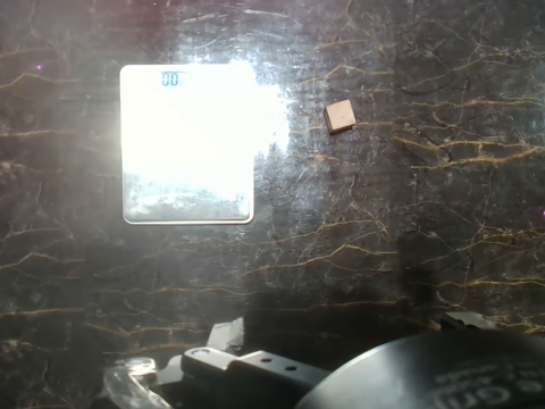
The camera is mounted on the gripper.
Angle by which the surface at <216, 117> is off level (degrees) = 5
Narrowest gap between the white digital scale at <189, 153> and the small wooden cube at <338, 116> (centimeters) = 4.5
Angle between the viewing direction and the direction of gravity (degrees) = 2
